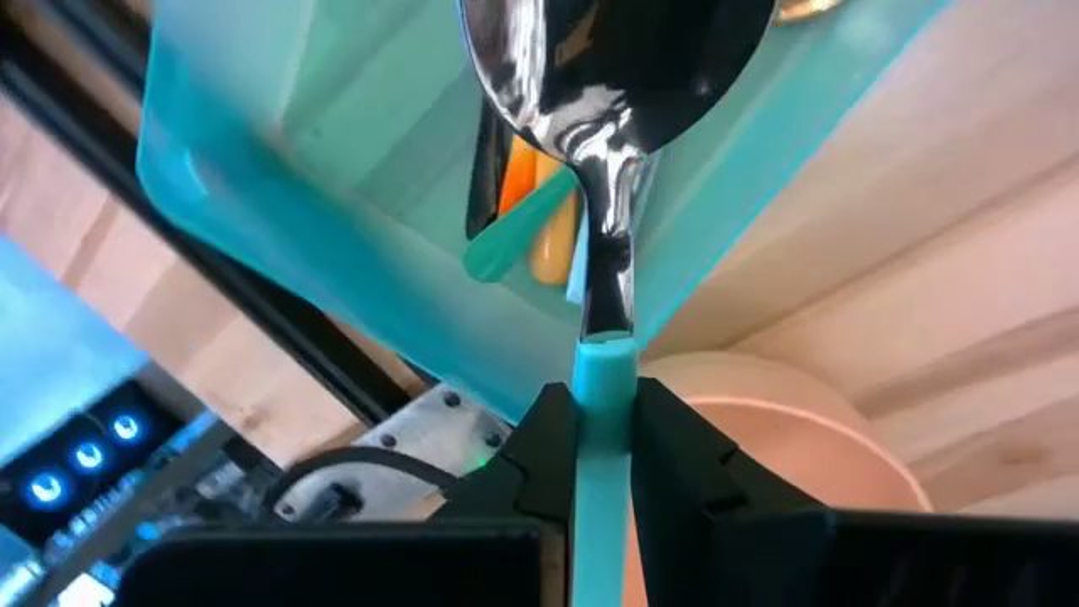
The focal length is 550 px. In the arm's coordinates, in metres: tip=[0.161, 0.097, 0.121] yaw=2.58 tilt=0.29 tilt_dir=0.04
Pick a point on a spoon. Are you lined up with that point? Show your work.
Spoon: pixel (601, 152)
Going straight down, the gripper lands at: (647, 197)
Error right in the picture ≈ -0.001 m
Error up in the picture ≈ 0.049 m
Picture right, in the arm's axes = (cos(yaw), sin(yaw)) = (cos(2.58), sin(2.58)) = (-0.846, 0.533)
Picture up, in the arm's axes = (-sin(yaw), cos(yaw)) = (-0.533, -0.846)
Move = error right × picture right + error up × picture up = -0.001 × (-0.846, 0.533) + 0.049 × (-0.533, -0.846) = (-0.025, -0.042) m
Goal = tip + move = (0.161, 0.097) + (-0.025, -0.042) = (0.136, 0.055) m
Distance to move = √((-0.025)² + (-0.042)²) = 0.049 m
Lined up (within 0.02 m)? 0.049 ≥ 0.02, so no
